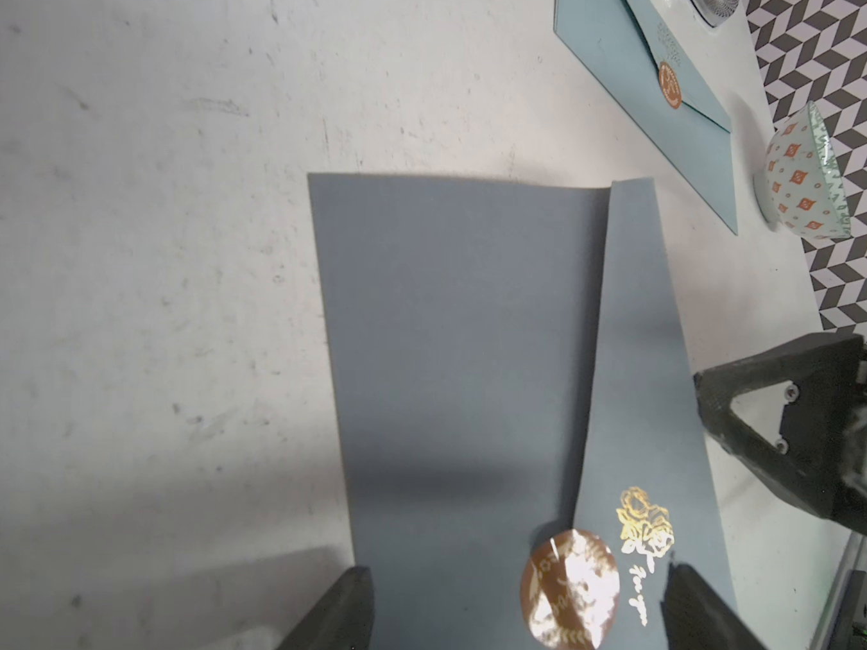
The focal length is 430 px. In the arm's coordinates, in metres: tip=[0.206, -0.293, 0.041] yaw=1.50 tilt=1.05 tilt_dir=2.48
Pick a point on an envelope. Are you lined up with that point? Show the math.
Envelope: at (613, 29)
Spot straight below the gripper: (433, 563)
Offset right in the image ≈ 0.104 m
Offset up in the image ≈ 0.259 m
Image right, in the arm's axes = (cos(yaw), sin(yaw)) = (cos(1.50), sin(1.50)) = (0.071, 0.997)
Image up, in the arm's axes = (-sin(yaw), cos(yaw)) = (-0.997, 0.071)
Move = offset right * image right + offset up * image up = 0.104 * (0.071, 0.997) + 0.259 * (-0.997, 0.071) = (-0.251, 0.122) m
Goal = tip + move = (0.206, -0.293) + (-0.251, 0.122) = (-0.045, -0.171) m
Distance to move = sqrt((-0.251)^2 + 0.122^2) = 0.279 m
Lined up (within 0.02 m)? 0.279 >= 0.02, so no
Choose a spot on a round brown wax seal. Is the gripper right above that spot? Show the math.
Round brown wax seal: at (570, 580)
Spot straight below the gripper: (433, 563)
Offset right in the image ≈ 0.041 m
Offset up in the image ≈ -0.006 m
Image right, in the arm's axes = (cos(yaw), sin(yaw)) = (cos(1.50), sin(1.50)) = (0.071, 0.997)
Image up, in the arm's axes = (-sin(yaw), cos(yaw)) = (-0.997, 0.071)
Move = offset right * image right + offset up * image up = 0.041 * (0.071, 0.997) + (-0.006) * (-0.997, 0.071) = (0.009, 0.040) m
Goal = tip + move = (0.206, -0.293) + (0.009, 0.040) = (0.215, -0.253) m
Distance to move = sqrt(0.009^2 + 0.040^2) = 0.041 m
Lined up (within 0.02 m)? 0.041 >= 0.02, so no
